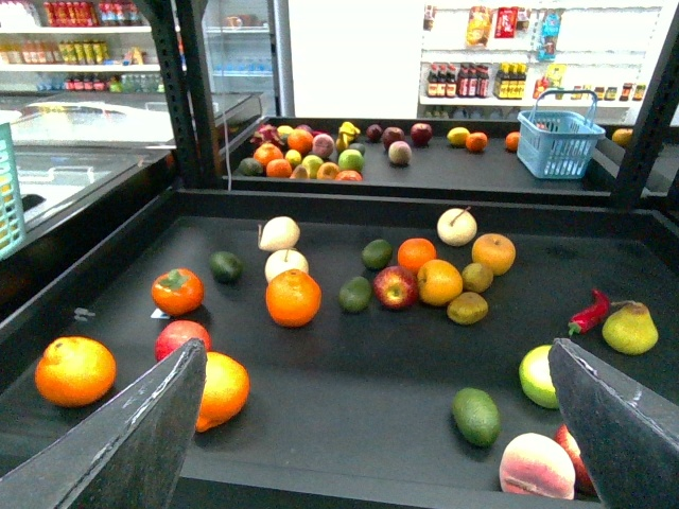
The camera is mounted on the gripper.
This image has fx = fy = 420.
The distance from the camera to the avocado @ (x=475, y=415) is 52.0 centimetres.
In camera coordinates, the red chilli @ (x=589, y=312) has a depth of 72.0 centimetres.
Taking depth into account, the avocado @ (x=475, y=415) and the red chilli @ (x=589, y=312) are 34.4 centimetres apart.
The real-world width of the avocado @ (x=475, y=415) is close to 5.4 centimetres.
